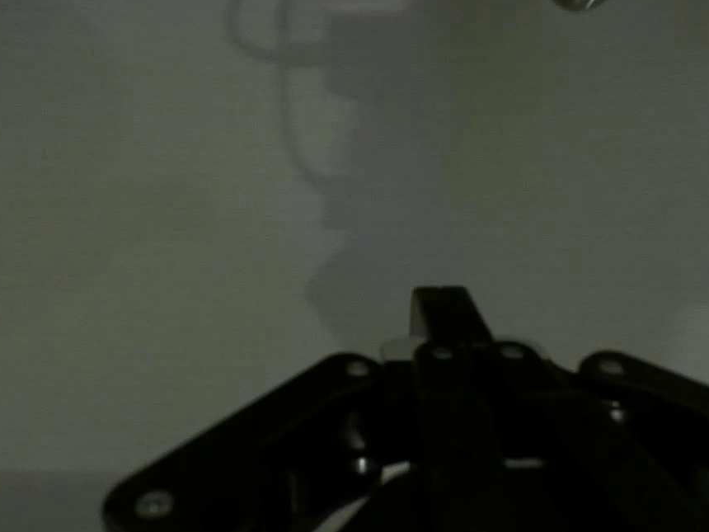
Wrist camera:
How far from the camera would you say the point at [393, 157] is?
A: 202 mm
B: 396 mm
B
How far from the camera would you say the point at [427, 294] is?
A: 927 mm
B: 290 mm
C: 162 mm
D: 518 mm
C
How far from the camera would you say the point at [357, 107] is?
A: 393 mm
B: 783 mm
A
How far from the camera would you say the point at [96, 127] is?
A: 845 mm
B: 388 mm
B
How far from the camera would you say the point at [119, 209] is?
A: 111 mm
B: 394 mm
C: 210 mm
D: 741 mm
B
How far from the camera would you say the point at [551, 129] is?
A: 852 mm
B: 392 mm
B
Quick one: depth of the point at [396, 241]?
A: 231 mm
B: 133 mm
C: 76 mm
D: 401 mm
D
